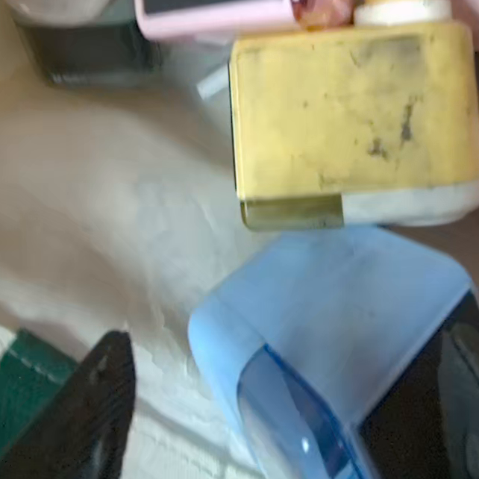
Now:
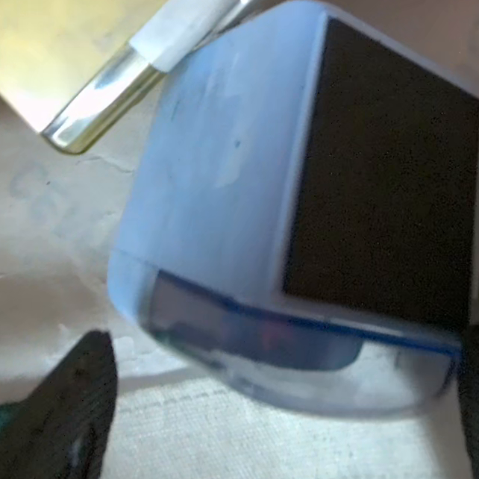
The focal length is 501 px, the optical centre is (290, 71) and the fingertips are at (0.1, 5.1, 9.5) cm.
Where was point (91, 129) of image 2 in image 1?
[270, 221]
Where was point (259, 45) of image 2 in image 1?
[413, 265]
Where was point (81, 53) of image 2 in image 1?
[306, 176]
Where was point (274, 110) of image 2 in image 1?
[407, 316]
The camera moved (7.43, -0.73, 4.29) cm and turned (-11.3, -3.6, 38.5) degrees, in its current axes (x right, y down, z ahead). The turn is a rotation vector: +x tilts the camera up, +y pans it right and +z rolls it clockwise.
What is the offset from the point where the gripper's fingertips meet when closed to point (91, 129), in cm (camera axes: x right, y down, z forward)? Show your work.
Same point in image 1: (270, 221)
Lens distortion: small
With the camera's turn undone = (270, 221) rotated by (11.3, 3.6, -38.5) degrees = (363, 96)
Disparity in x = 363 − 91 = 272 px
Pixels from centre = 363 − 290 = 73 px
Depth = (focal length × move right − pixels from centre × move ahead) ÷ disparity = (501 × 7.43 − 73 × 4.29) ÷ 272 = (3722.43 − 313.17) ÷ 272 = 3409.26 ÷ 272 = 12.5 cm
Right of the camera = (x − centre x) × depth ÷ focal length = (91 − 290) × 12.5 ÷ 501 = -5.0 cm
Down from the camera = (y − centre y) × depth ÷ focal length = (129 − 71) × 12.5 ÷ 501 = 1.4 cm
Offset = (right, down, depth) − fingertips = (-5.0, 1.4, 12.5) − (0.1, 5.1, 9.5) = (-5.1, -3.7, 3.0) cm
Between the fingers? no
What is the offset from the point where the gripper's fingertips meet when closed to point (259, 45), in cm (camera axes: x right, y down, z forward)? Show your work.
Same point in image 1: (413, 265)
Lens distortion: small
With the camera's turn undone = (413, 265) rotated by (11.3, 3.6, -38.5) degrees = (502, 43)
Disparity in x = 502 − 259 = 243 px
Pixels from centre = 502 − 290 = 212 px
Depth = (focal length × move right − pixels from centre × move ahead) ÷ disparity = (501 × 7.43 − 212 × 4.29) ÷ 243 = (3722.43 − 909.48) ÷ 243 = 2812.95 ÷ 243 = 11.6 cm
Right of the camera = (x − centre x) × depth ÷ focal length = (259 − 290) × 11.6 ÷ 501 = -0.7 cm
Down from the camera = (y − centre y) × depth ÷ focal length = (45 − 71) × 11.6 ÷ 501 = -0.6 cm
Offset = (right, down, depth) − fingertips = (-0.7, -0.6, 11.6) − (0.1, 5.1, 9.5) = (-0.8, -5.7, 2.1) cm
Between the fingers? no
